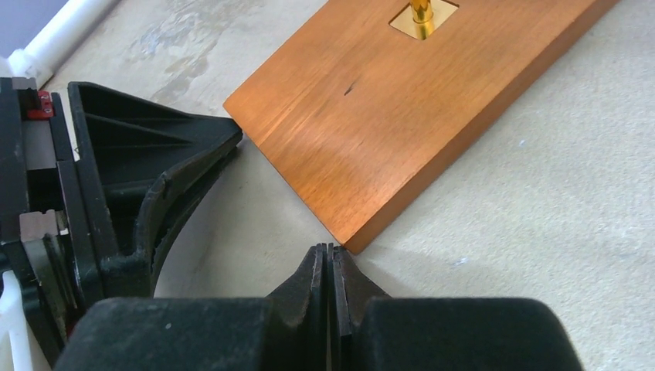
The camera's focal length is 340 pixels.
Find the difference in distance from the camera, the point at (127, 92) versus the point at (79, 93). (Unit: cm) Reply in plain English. About 14.7 centimetres further away.
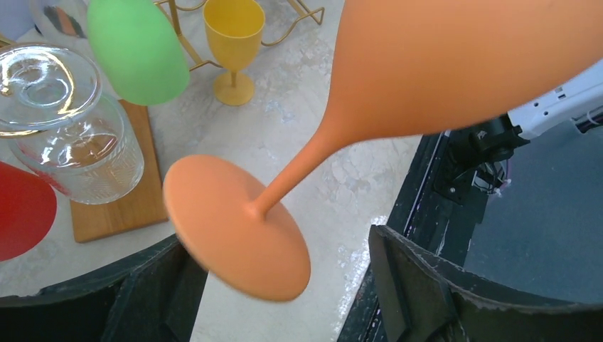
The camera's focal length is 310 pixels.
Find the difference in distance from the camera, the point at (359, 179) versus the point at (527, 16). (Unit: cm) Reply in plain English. About 47.6 centimetres further away.
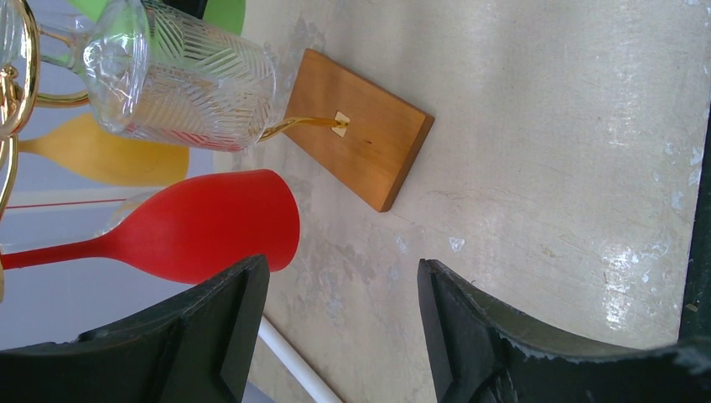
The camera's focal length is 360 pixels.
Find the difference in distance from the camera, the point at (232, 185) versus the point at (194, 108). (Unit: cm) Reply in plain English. About 7.5 centimetres further away.
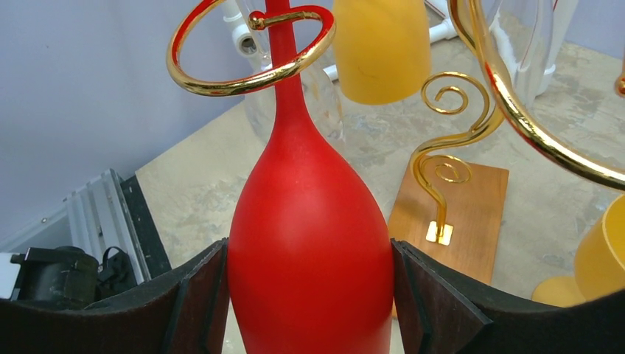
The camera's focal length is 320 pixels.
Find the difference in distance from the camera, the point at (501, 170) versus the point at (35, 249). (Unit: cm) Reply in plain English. About 7.6 centimetres further away.
